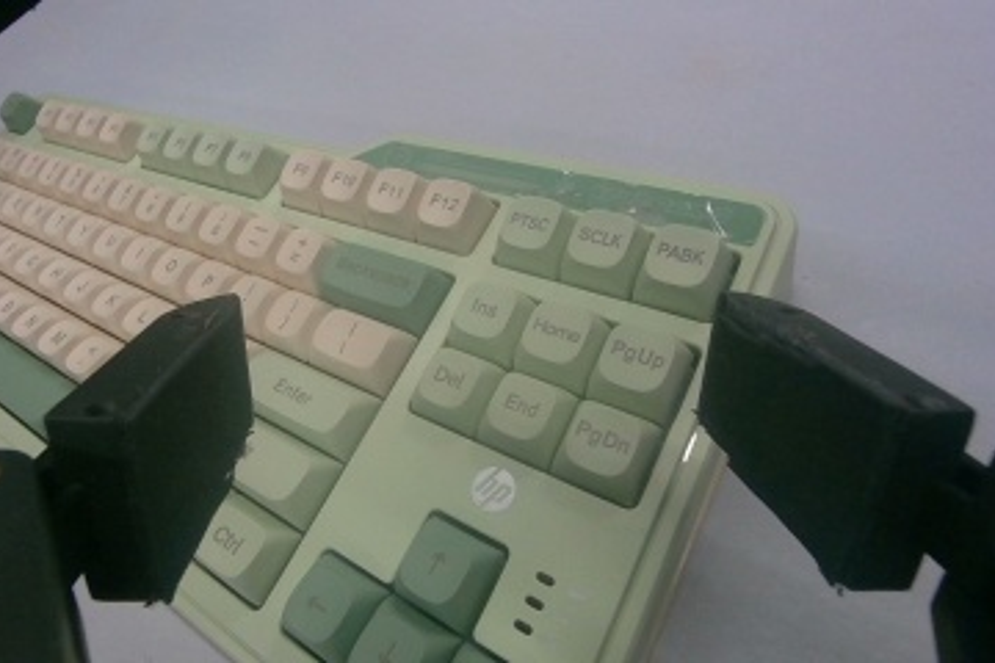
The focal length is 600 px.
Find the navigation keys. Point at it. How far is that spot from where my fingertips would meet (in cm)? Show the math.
Where the fingertips would meet: at (480, 366), depth ≈ 11.2 cm
Navigation keys: at (548, 374), depth ≈ 13.7 cm
Ahead = object depth - fingertip depth = 13.7 - 11.2 = 2.5 cm
Right of the fingertips ≈ 1.7 cm
Down from the fingertips ≈ 0.3 cm
Distance = sqrt(ahead^2 + right^2 + down^2) = sqrt(2.5^2 + 1.7^2 + 0.3^2) = 3.0 cm
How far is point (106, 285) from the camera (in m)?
0.206
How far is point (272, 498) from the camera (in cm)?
14.2
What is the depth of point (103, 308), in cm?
19.9
